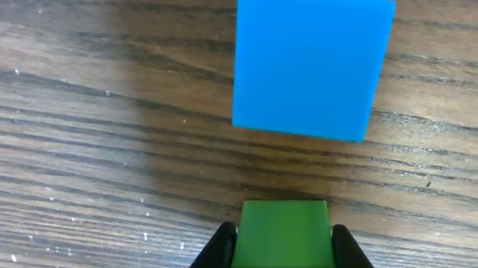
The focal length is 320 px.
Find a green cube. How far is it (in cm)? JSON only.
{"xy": [280, 242], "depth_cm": 8.4}
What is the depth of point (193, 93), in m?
0.088
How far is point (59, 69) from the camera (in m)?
0.087
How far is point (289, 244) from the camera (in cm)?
8.3
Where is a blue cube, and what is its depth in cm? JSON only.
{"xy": [311, 60], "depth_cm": 6.3}
